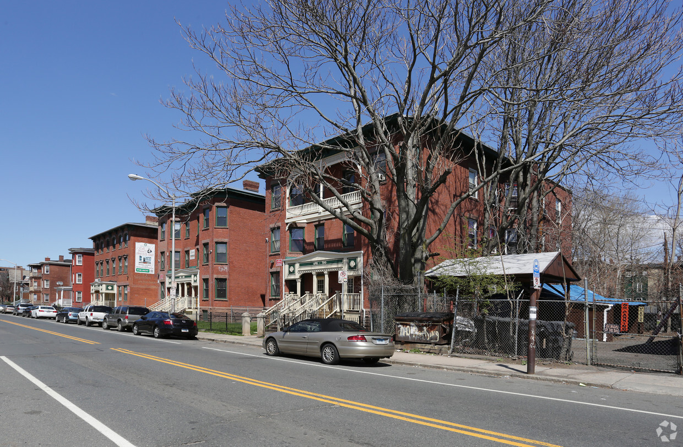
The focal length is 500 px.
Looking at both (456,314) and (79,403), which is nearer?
(79,403)

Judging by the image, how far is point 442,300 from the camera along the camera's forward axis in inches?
768

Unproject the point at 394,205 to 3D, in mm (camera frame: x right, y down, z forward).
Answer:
(2803, -944, 26391)

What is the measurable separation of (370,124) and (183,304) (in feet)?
86.7

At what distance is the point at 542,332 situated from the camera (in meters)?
15.6

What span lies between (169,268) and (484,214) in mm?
31394

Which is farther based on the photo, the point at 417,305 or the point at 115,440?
the point at 417,305

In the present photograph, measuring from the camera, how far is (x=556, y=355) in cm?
1520

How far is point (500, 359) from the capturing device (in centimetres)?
1571

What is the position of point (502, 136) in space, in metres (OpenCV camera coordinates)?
(8.21, -4.43, 25.58)

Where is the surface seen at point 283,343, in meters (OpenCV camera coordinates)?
(-1.87, 3.85, 16.08)

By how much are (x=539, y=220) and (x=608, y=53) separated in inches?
531

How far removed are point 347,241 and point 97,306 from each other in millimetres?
20025

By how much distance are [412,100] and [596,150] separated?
9107 millimetres

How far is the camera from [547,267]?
1922 cm

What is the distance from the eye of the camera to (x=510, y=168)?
65.9ft

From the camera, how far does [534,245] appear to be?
26.9 m

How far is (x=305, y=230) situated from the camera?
32.4 m

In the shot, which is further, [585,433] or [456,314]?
[456,314]

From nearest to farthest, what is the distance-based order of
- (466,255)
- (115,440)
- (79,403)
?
(115,440) < (79,403) < (466,255)

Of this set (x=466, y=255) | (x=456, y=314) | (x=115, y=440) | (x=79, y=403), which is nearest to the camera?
(x=115, y=440)

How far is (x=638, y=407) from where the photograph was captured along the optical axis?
29.5 ft

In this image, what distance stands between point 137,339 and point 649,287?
56.4m
